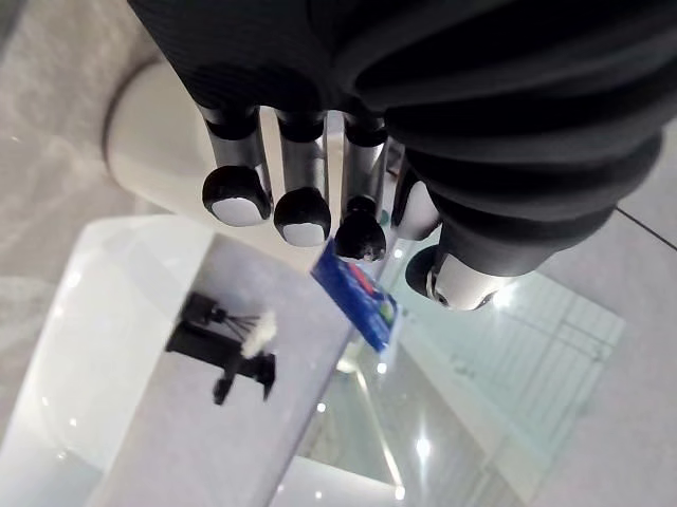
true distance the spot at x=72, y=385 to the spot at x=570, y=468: 111.1 centimetres
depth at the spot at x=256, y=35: 6.9 centimetres
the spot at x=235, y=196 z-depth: 10.6 centimetres
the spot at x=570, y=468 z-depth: 83.4 centimetres
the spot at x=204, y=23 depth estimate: 6.8 centimetres
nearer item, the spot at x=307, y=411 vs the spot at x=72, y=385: the spot at x=72, y=385
